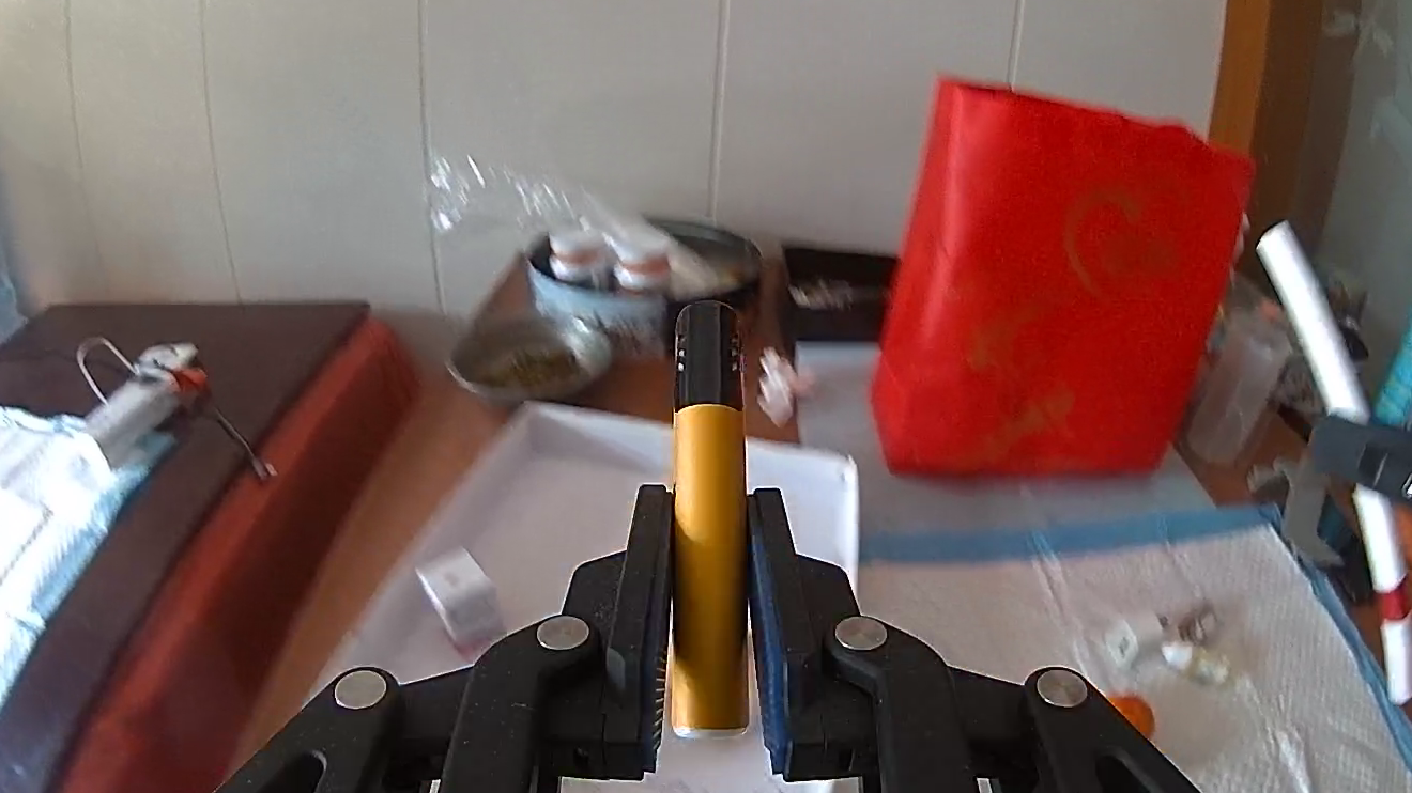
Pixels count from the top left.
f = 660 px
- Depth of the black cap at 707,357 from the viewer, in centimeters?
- 13 cm
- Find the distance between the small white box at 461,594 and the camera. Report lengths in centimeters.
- 32 cm
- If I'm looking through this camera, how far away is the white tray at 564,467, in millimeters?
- 492 mm
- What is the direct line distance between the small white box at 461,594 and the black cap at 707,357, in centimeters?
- 26 cm
